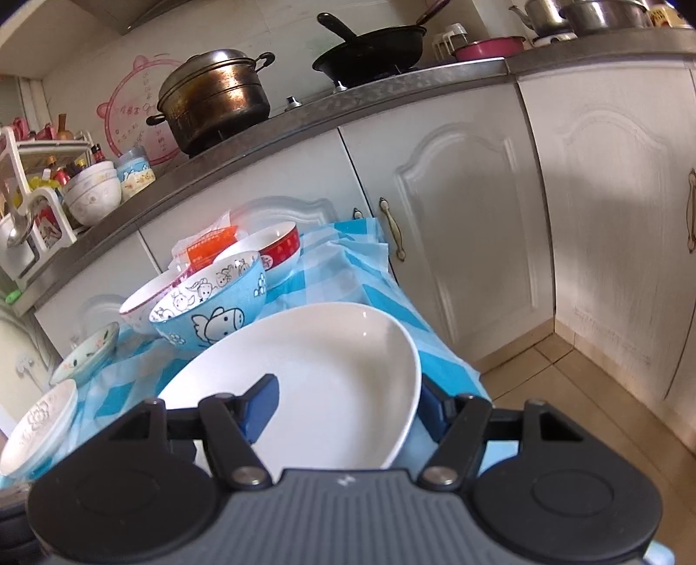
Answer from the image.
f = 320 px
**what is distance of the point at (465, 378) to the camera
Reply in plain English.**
193 millimetres.

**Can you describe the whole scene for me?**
This is a kitchen seen at a tilt, with a black gripper along the bottom edge in front of a large white dish. Several patterned bowls and dishes sit on a blue and white checked cloth. Behind them are white cabinets with metal handles, and the counter above holds pots, pans and other kitchenware.

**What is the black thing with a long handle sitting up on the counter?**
A frying pan

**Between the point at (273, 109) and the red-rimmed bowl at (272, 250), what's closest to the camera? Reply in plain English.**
Pretty sure it's the red-rimmed bowl at (272, 250).

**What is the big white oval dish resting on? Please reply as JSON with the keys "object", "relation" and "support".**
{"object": "white oval dish", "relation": "on", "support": "blue and white checked cloth"}

